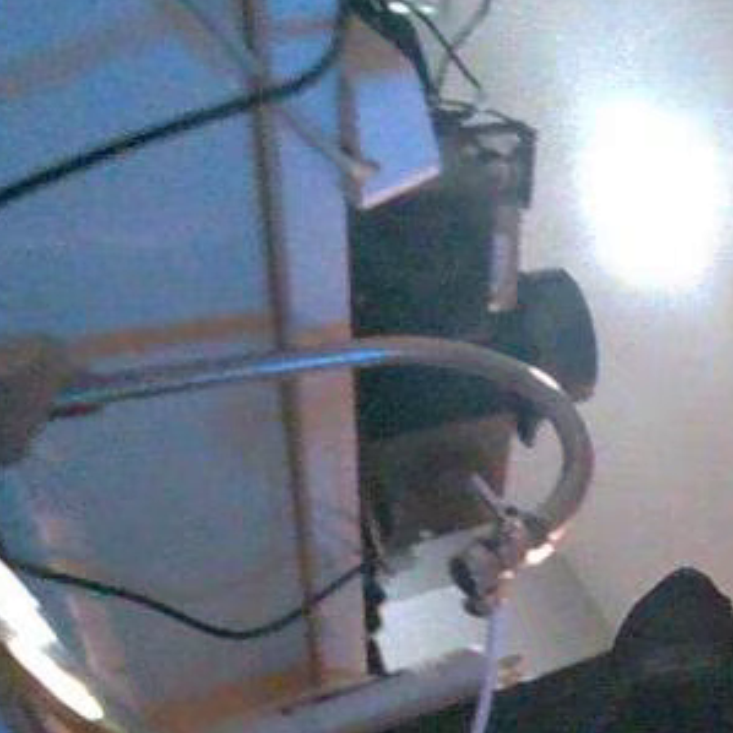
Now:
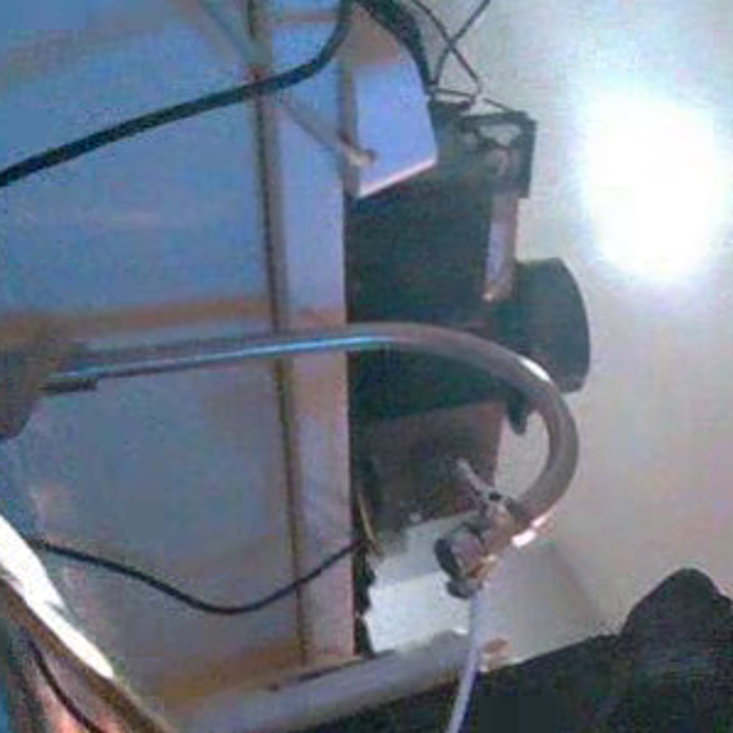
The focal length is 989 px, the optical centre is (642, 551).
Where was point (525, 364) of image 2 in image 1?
[535, 374]
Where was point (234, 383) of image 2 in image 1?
[238, 402]
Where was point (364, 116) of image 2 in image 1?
[365, 127]
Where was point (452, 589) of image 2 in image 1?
[468, 606]
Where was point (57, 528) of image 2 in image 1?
[61, 554]
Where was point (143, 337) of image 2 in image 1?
[145, 358]
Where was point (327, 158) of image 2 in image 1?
[329, 170]
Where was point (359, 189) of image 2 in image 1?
[362, 201]
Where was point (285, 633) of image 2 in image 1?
[296, 656]
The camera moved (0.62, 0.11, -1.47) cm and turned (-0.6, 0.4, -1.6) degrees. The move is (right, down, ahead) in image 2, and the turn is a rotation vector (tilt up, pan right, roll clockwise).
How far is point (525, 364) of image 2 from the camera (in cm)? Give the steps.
Same point in image 1: (535, 374)
Lens distortion: small
Without the rotation = (535, 374) rotated by (0.6, -0.4, 1.6) degrees = (533, 360)
Disparity in x = 533 - 525 = 8 px, too small to triangulate
Depth by eye: about 58.9 cm
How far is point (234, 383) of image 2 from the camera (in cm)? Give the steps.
Same point in image 1: (238, 402)
Lens distortion: small
Without the rotation = (238, 402) rotated by (0.6, -0.4, 1.6) degrees = (234, 380)
Disparity in y = 380 - 383 = -3 px, too small to triangulate
Depth by eye: about 62.6 cm
